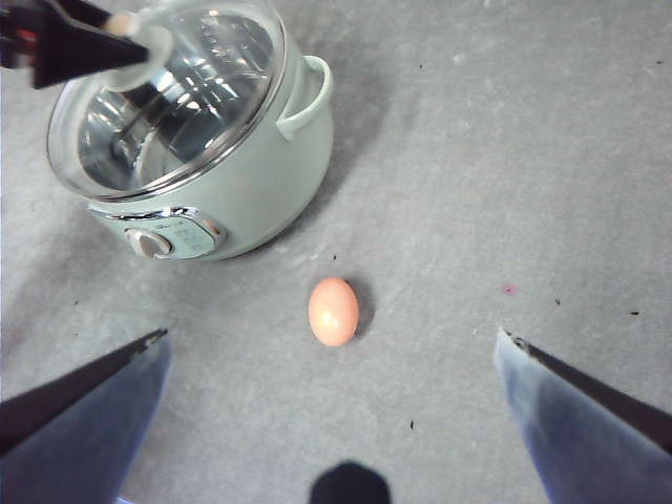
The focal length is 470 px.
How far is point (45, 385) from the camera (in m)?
0.089
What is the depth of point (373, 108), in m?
0.506
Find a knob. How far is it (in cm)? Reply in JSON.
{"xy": [148, 244], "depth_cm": 40.9}
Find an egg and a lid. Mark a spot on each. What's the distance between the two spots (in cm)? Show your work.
Egg: pixel (332, 307), depth: about 38.5 cm
Lid: pixel (137, 128), depth: about 48.3 cm
Gap across the image: about 26.3 cm
Depth gap = 48.3 - 38.5 = 9.8 cm
Straight-line distance = sqrt(gap across the image^2 + depth gap^2) = sqrt(26.3^2 + 9.8^2) = 28.1 cm
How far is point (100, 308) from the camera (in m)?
0.508
